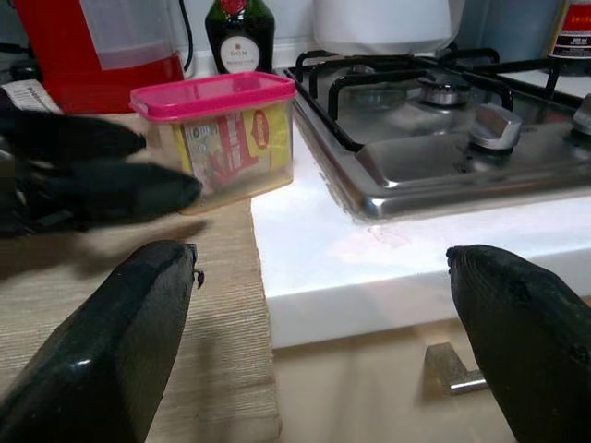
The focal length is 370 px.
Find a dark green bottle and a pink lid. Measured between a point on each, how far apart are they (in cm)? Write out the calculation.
Dark green bottle: pixel (238, 25), depth ≈ 51.3 cm
Pink lid: pixel (212, 101), depth ≈ 19.7 cm
Difference in the image plane ≈ 20.5 cm
Depth difference = 51.3 − 19.7 = 31.6 cm
Distance = √(difference in the image plane² + depth difference²) = √(20.5² + 31.6²) = 37.7 cm
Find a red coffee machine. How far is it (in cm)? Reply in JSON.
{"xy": [99, 50], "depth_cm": 41.6}
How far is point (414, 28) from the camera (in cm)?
42.1
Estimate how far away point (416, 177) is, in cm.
22.2
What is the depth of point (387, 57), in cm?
45.9
